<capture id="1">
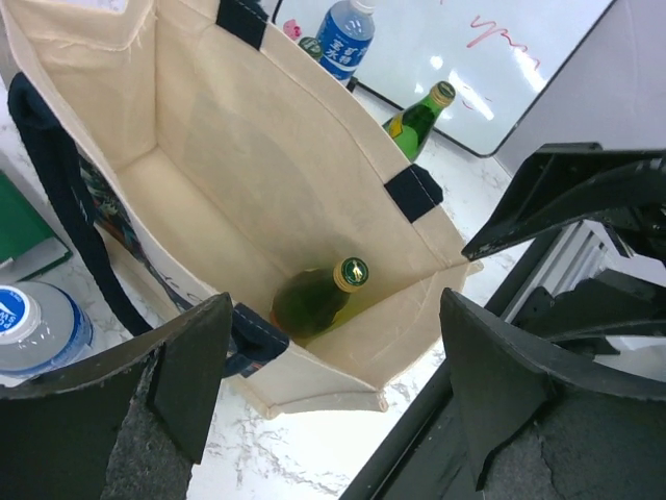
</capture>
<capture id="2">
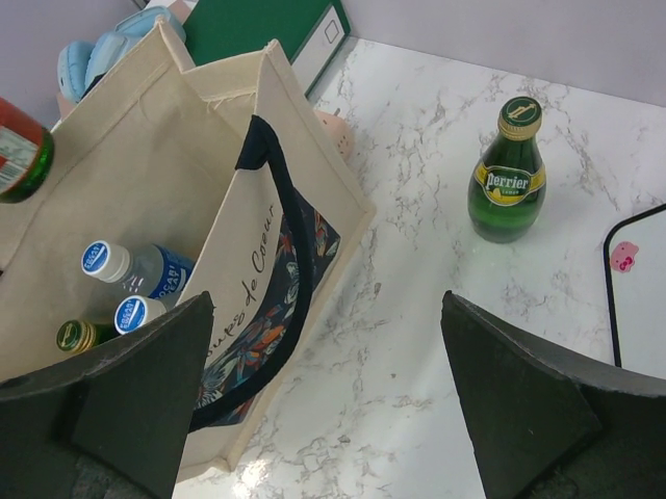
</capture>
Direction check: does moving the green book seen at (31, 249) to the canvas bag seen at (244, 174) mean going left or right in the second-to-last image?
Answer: right
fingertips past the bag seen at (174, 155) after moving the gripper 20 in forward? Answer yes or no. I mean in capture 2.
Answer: yes
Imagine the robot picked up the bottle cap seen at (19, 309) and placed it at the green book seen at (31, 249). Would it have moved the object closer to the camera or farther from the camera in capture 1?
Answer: farther
